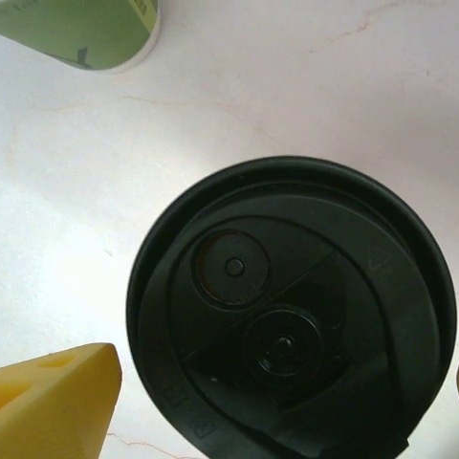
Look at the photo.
If the lidless green cup located at <87, 33> were pushed directly away from the centre of the photo, which way would it move in the image, left or right? left
After a horizontal flip of the image, would the lidless green cup located at <87, 33> sit on the left side of the black lid located at <291, 301>? no
If objects in the photo were listed from top to bottom, which of the black lid located at <291, 301> or the lidless green cup located at <87, 33> would come later? the black lid
